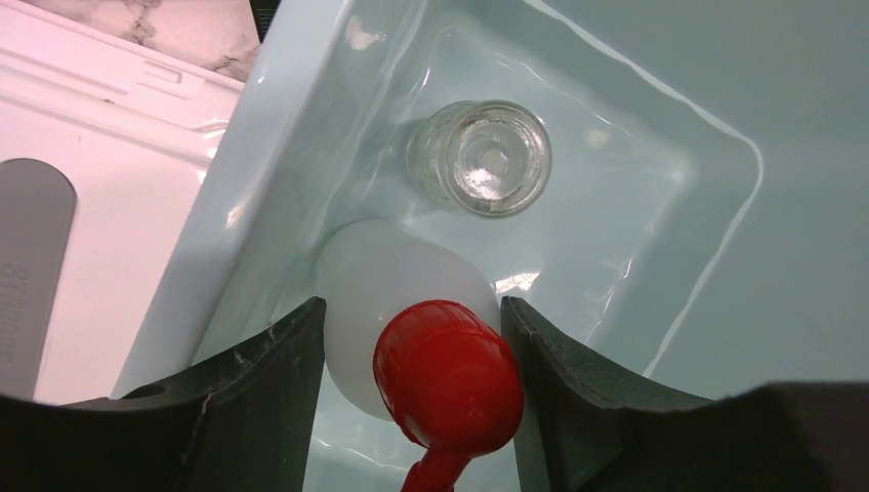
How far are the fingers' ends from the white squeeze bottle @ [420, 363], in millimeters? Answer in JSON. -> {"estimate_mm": 53}
